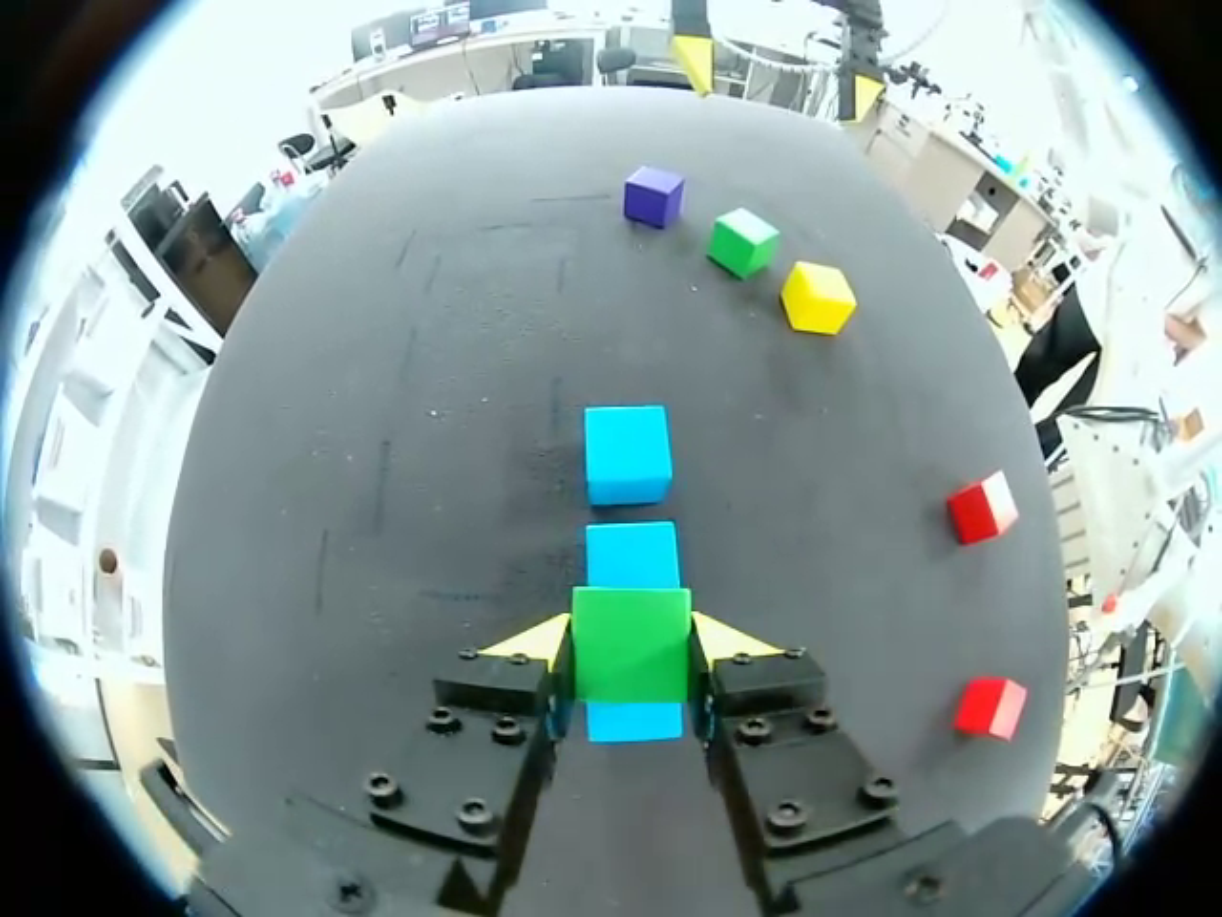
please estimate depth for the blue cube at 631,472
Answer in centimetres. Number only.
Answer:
14.3
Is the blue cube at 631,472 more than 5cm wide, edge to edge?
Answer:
No.
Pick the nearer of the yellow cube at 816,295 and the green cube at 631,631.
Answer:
green cube
